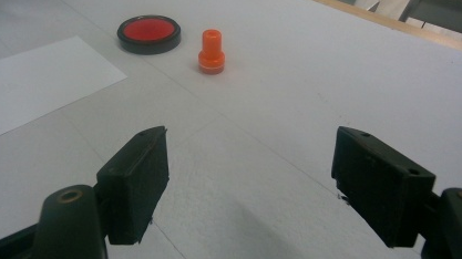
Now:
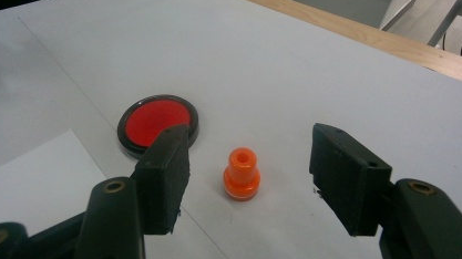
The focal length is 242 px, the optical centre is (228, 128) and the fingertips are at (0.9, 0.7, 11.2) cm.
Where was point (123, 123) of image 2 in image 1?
[123, 27]
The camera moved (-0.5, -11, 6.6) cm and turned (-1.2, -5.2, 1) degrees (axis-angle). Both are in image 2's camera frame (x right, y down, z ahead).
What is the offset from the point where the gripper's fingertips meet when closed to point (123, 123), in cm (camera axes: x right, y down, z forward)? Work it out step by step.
Same point in image 1: (123, 27)
Lens distortion: small
With the camera's turn undone = (123, 27) rotated by (1.2, 5.2, -1) degrees = (146, 26)
Shift in y = 26 - 123 = -97 px
Pixels from centre = 26 - 128 = -102 px
Depth = (focal length * move down - pixels from centre * move ahead) / shift = (242 * (-11) - (-102) * 6.6) / (-97) = (-2662 - (-673.2)) / (-97) = -1988.8 / (-97) = 20.5 cm
Right of the camera = (x - centre x) * depth / focal length = (123 - 228) * 20.5 / 242 = -8.9 cm
Down from the camera = (y - centre y) * depth / focal length = (123 - 128) * 20.5 / 242 = -0.4 cm
Offset = (right, down, depth) - fingertips = (-8.9, -0.4, 20.5) - (0.9, 0.7, 11.2) = (-9.8, -1.1, 9.3) cm
Between the fingers? no
